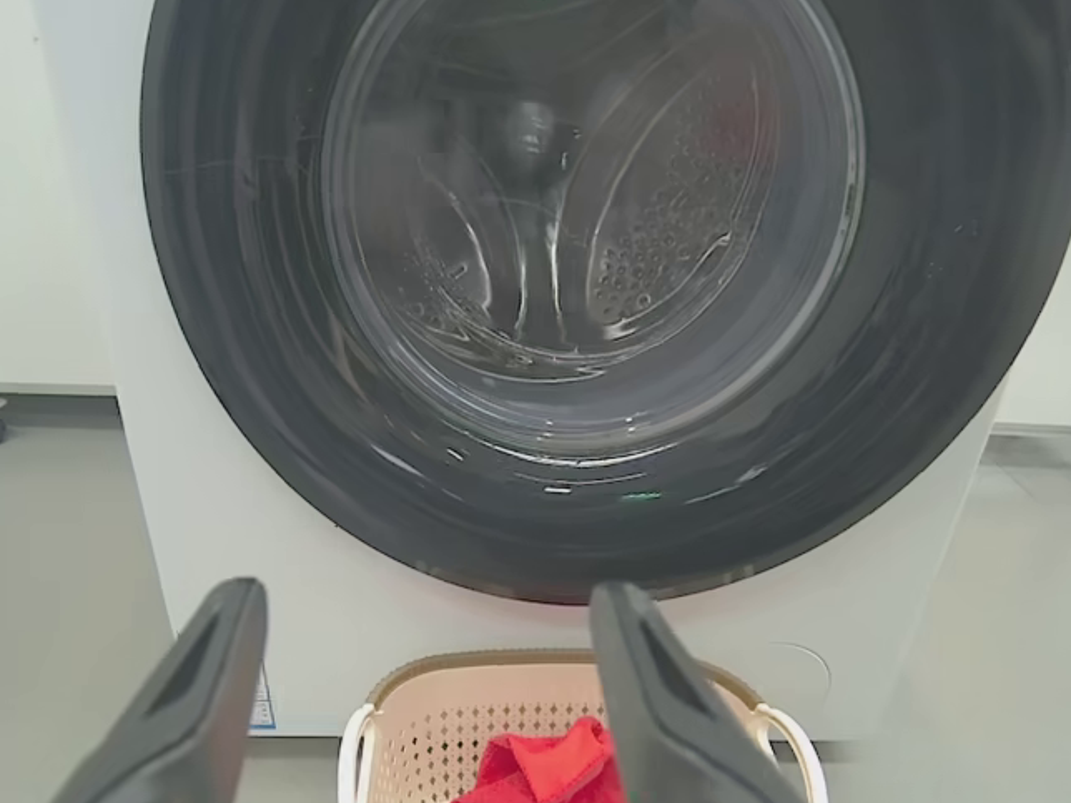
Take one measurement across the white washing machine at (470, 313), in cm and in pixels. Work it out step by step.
Actual span ≈ 49.1 cm
Edge pixels: (108, 313), (1036, 313)
Span in pixels = 1036 − 108 = 928 px
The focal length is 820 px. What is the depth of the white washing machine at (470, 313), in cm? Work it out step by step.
Depth = focal length × actual span / span in pixels = 820 × 49.1 / 928 = 43.4 cm
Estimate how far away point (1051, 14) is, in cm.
33.0
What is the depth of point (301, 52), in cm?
41.4
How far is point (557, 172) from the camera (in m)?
0.48
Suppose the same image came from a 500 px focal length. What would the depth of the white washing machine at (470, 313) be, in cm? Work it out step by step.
Depth = focal length × actual span / span in pixels = 500 × 49.1 / 928 = 26.5 cm
